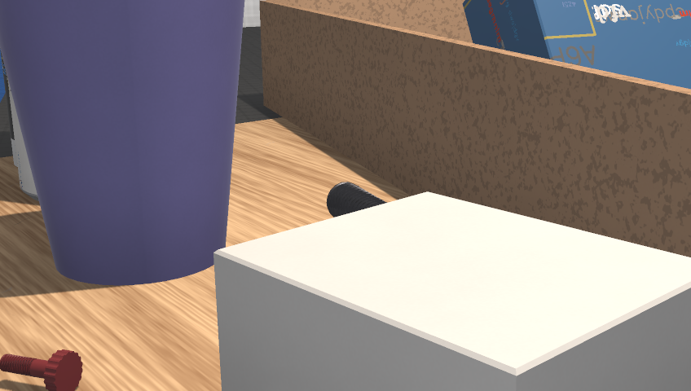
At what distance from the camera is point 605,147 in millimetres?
285

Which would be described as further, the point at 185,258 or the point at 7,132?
the point at 7,132

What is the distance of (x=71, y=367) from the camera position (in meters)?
0.25

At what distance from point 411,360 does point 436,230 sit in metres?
0.06

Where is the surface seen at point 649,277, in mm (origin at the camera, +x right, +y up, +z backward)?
(64, -17, -197)

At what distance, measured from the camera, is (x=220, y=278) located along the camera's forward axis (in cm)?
22.0

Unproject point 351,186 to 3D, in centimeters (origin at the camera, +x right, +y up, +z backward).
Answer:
(0.2, 0.4, -36.4)

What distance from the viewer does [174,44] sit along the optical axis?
303mm

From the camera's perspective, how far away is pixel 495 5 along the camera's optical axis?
42.8 cm

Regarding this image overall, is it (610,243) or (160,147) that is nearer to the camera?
(610,243)

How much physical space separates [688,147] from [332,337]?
0.387 ft

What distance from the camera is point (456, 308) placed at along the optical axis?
183mm

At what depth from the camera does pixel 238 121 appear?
0.62 metres

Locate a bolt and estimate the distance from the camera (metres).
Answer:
(53, 371), 0.244 metres

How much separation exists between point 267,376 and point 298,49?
390 millimetres

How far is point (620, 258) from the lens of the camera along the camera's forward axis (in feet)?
0.69

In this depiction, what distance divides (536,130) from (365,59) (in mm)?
166

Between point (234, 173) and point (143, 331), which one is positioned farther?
point (234, 173)
